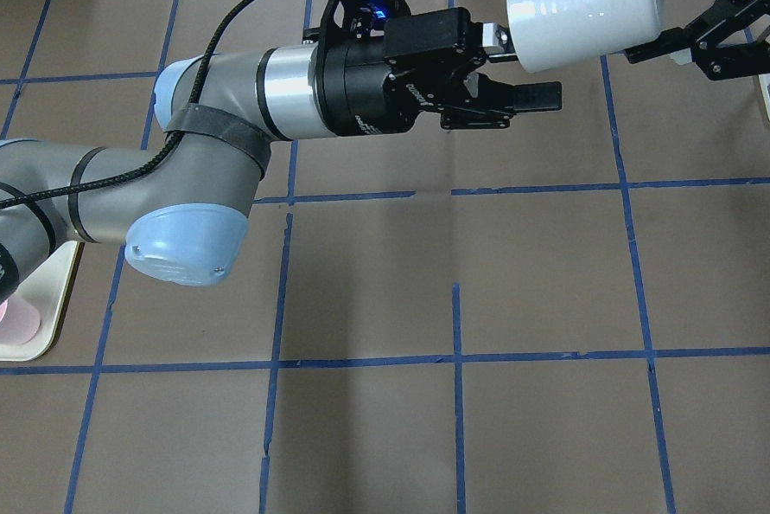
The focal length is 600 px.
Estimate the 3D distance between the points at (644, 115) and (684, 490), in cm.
51.5
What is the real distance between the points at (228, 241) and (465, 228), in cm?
46.1
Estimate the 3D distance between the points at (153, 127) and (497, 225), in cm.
56.5
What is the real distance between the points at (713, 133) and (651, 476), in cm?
49.1
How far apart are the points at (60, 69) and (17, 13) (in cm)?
17.5
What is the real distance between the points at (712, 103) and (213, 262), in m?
0.777
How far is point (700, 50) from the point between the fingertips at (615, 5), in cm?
6.0
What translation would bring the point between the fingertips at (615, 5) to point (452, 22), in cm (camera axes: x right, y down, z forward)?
-10.2, 0.8, 0.8
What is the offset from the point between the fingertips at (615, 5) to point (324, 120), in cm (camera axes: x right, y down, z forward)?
-19.8, 6.0, 8.8
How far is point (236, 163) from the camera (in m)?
0.456
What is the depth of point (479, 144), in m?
0.911
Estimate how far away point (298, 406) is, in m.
0.770
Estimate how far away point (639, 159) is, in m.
0.893
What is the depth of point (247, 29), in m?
1.035
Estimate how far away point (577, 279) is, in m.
0.823
